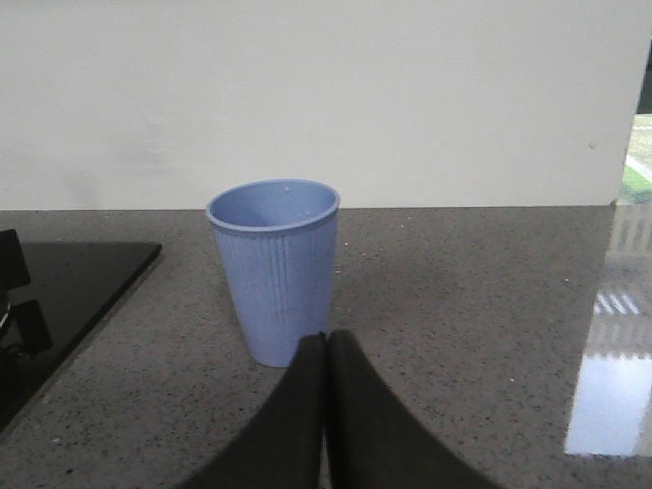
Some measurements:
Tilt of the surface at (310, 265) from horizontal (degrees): 82
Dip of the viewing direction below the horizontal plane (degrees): 27
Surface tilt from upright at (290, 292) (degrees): 7
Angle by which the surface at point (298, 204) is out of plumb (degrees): 11
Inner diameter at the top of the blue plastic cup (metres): 0.078
